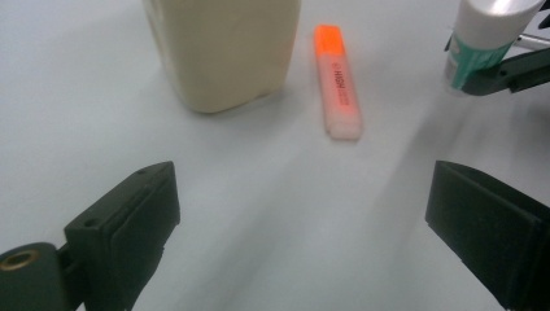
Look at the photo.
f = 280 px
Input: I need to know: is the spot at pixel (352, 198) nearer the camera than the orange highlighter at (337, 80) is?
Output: Yes
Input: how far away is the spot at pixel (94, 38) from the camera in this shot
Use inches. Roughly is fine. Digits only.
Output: 9
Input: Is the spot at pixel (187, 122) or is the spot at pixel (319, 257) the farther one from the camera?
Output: spot at pixel (187, 122)
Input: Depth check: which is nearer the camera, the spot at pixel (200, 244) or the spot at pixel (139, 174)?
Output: spot at pixel (139, 174)
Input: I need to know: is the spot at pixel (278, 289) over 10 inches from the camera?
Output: No
